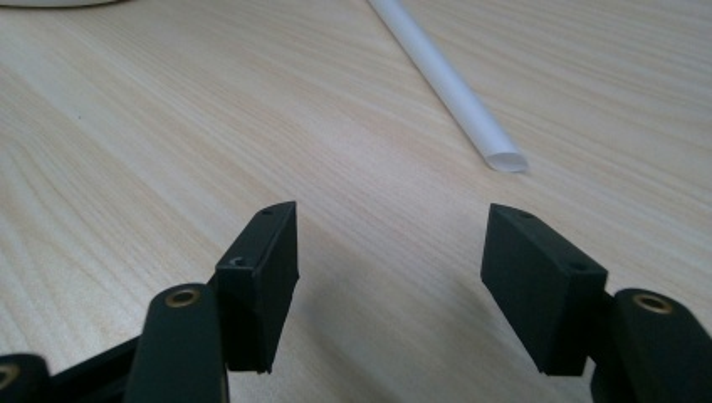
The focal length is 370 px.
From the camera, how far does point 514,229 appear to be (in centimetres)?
8.0

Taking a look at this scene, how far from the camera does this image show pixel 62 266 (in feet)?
0.40

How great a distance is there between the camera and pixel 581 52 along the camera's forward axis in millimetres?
175

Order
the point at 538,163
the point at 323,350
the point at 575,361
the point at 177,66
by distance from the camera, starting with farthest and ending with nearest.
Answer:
the point at 177,66 > the point at 538,163 > the point at 323,350 > the point at 575,361

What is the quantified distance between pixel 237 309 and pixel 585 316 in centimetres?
6.3

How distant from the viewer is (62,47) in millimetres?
187

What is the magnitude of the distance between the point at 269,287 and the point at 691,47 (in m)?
0.23

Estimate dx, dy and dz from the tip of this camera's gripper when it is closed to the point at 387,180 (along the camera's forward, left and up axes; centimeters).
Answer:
(2.6, -0.3, 1.4)

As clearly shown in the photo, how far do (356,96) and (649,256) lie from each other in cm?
12.4

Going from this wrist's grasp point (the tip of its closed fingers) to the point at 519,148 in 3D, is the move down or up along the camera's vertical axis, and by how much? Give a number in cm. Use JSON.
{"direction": "up", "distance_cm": 2.8}

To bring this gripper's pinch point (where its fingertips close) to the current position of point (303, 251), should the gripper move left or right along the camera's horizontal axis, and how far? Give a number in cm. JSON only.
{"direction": "left", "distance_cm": 2.7}

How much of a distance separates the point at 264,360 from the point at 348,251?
0.193 feet

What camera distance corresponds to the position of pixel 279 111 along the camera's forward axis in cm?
15.9

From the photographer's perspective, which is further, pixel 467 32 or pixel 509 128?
pixel 467 32

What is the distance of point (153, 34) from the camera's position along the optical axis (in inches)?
7.54

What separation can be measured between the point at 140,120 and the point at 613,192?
0.19 meters

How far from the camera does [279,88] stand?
0.17 m

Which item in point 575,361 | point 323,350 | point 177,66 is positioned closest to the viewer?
point 575,361

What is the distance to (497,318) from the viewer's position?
4.38 inches

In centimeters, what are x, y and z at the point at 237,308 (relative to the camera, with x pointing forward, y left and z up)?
(6.6, 2.1, -1.9)

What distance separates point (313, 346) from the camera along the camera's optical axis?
0.354 feet

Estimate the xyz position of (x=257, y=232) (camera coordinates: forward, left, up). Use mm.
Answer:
(78, 21, -7)

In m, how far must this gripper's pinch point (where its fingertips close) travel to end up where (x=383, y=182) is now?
0.03

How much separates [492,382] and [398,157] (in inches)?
3.28

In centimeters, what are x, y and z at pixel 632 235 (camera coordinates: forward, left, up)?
(12.4, -9.5, -1.2)

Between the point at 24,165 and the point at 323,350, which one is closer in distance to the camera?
the point at 323,350

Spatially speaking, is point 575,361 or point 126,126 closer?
point 575,361
